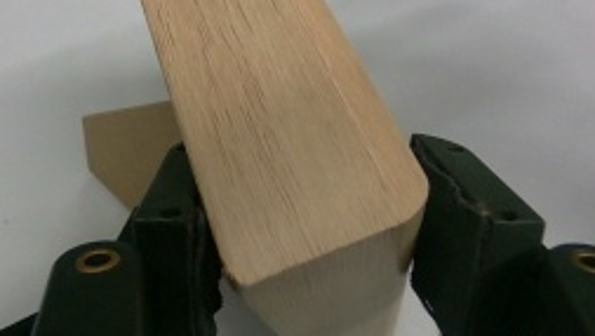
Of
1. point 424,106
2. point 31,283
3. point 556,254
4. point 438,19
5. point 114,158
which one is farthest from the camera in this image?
point 438,19

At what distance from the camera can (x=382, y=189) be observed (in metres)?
0.08

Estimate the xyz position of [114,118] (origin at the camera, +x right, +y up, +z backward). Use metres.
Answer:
(-0.075, 0.020, -0.203)

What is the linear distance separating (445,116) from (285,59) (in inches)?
6.78

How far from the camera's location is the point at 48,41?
8.81 inches

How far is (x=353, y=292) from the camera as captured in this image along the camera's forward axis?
9.3cm

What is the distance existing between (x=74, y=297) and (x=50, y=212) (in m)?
0.13

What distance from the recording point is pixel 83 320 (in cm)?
6.0

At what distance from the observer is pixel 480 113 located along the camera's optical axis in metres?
0.25

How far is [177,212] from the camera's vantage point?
0.254ft

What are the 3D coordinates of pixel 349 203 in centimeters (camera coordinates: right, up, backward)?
(0.8, -0.5, -7.6)

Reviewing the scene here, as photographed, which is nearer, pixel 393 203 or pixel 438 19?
pixel 393 203

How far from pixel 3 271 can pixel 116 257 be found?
0.400 feet

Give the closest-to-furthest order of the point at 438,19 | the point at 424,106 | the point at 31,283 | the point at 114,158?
the point at 31,283
the point at 114,158
the point at 424,106
the point at 438,19

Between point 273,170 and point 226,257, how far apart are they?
0.049 feet

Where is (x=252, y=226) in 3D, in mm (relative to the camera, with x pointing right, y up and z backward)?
(-7, -9, -75)

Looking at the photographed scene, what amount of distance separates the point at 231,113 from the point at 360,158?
2.2cm

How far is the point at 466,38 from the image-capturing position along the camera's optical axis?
0.28m

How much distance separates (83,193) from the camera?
18.7cm

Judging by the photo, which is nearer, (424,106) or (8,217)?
(8,217)

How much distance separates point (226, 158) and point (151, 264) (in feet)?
0.06

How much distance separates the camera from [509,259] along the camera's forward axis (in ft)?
0.25

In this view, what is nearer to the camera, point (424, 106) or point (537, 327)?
point (537, 327)
